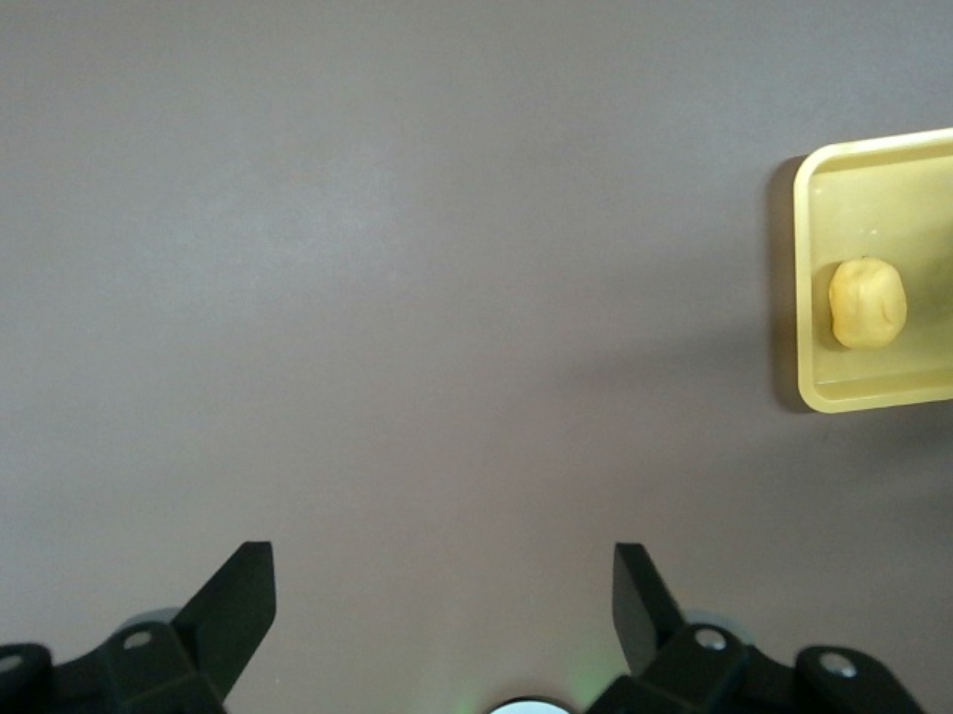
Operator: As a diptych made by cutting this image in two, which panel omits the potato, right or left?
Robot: Left
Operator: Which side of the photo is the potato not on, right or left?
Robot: Left
